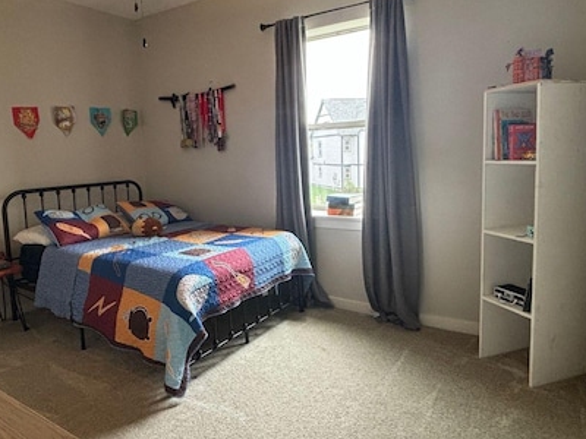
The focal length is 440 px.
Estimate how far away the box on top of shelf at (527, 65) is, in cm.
230.7
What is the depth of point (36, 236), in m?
3.334
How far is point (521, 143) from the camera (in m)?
2.377
